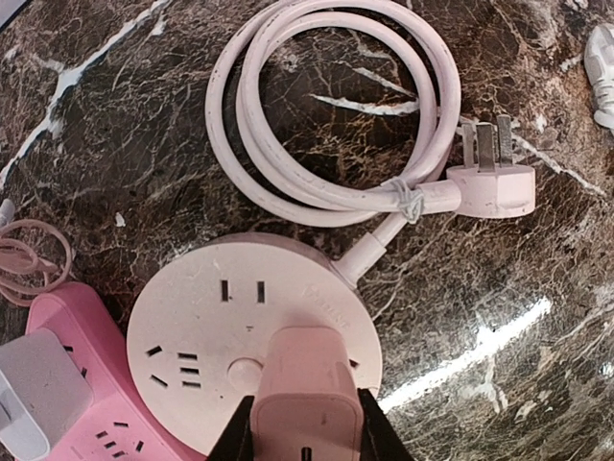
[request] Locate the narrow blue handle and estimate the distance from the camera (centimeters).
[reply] not found
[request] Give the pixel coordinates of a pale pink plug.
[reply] x=304, y=400
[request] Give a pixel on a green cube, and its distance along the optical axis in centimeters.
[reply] not visible
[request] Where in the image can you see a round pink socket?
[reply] x=192, y=318
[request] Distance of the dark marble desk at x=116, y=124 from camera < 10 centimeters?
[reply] no
